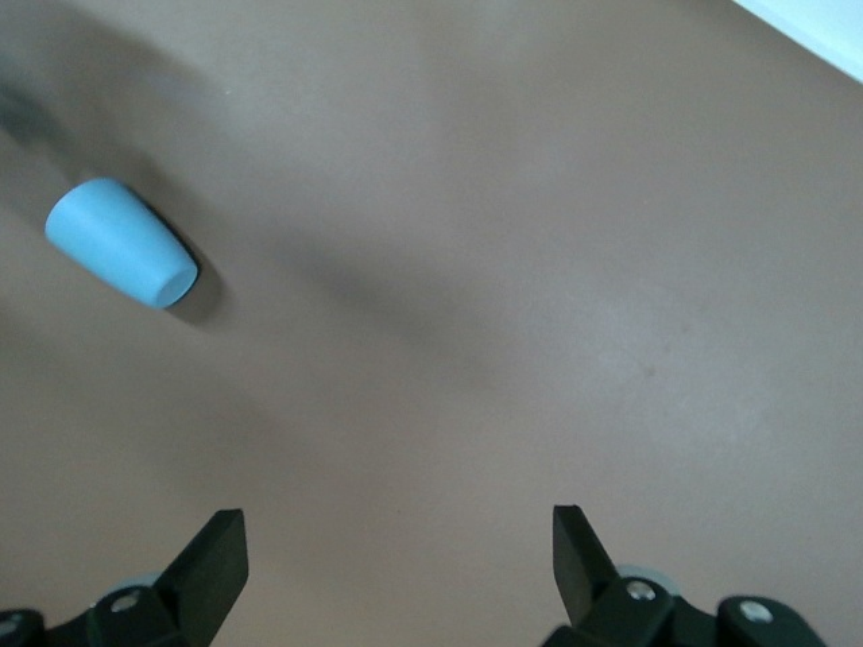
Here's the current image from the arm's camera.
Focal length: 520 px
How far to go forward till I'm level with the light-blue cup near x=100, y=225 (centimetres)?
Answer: About 28.6 centimetres
